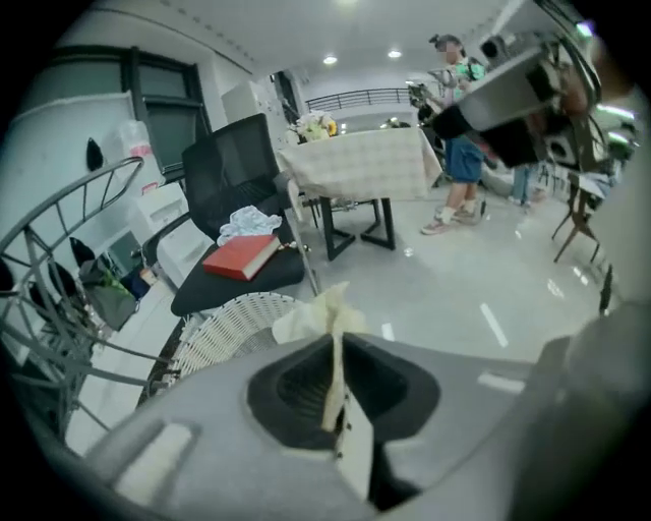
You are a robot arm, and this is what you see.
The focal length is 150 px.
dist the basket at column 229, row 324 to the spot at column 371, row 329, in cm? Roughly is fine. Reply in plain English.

The distance is about 57 cm.

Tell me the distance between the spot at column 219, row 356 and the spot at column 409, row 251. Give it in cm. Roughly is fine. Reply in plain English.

I get 117 cm.

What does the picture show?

A gripper holds a cream cloth near a white woven basket, with a black chair holding a red book and a crumpled pale cloth, a covered table and a person behind.

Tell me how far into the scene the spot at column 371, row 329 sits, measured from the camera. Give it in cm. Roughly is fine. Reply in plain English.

66 cm.

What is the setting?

It is an indoor room with a shiny pale floor, white walls and ceiling lights.

